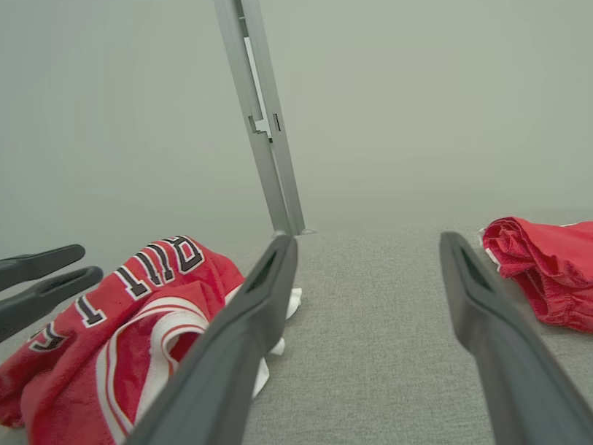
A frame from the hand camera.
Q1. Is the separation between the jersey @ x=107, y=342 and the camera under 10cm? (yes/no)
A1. No.

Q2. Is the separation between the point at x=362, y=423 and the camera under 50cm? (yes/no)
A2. Yes.

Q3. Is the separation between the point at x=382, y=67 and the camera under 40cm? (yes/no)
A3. No.

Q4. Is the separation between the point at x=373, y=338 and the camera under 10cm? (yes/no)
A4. No.

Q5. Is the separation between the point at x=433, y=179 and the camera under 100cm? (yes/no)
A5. Yes.

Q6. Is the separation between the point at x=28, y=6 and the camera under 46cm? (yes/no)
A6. No.

